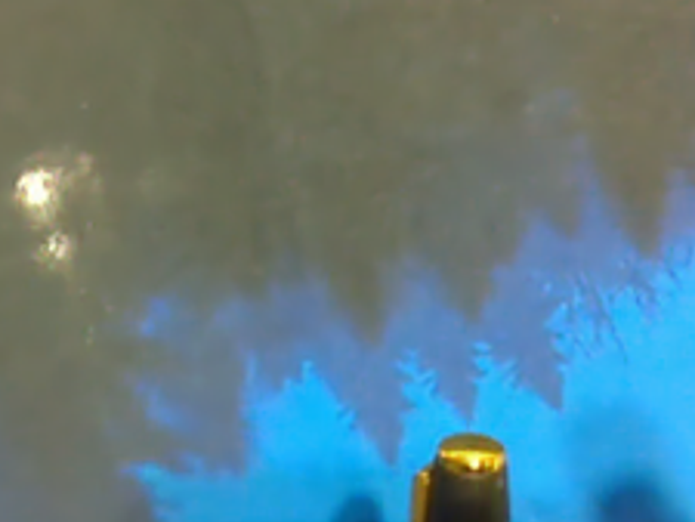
The surface at (443, 168) appears at a camera distance of 15.4 in.
The surface at (310, 205) appears at a camera distance of 15.2 in.
From the lens, the surface at (227, 396) is about 14.9 in away.
The distance of the surface at (662, 41) from the surface at (310, 205) is about 4.4 in.
Measured in 3D, the distance from the surface at (603, 171) to the surface at (464, 91) is 1.8 in.
The surface at (603, 171) lies at roughly 15.8 in from the camera.
From the viewpoint of this photo, the surface at (464, 91) is 15.5 in away.
By my estimate, the surface at (514, 375) is 15.4 in from the camera.
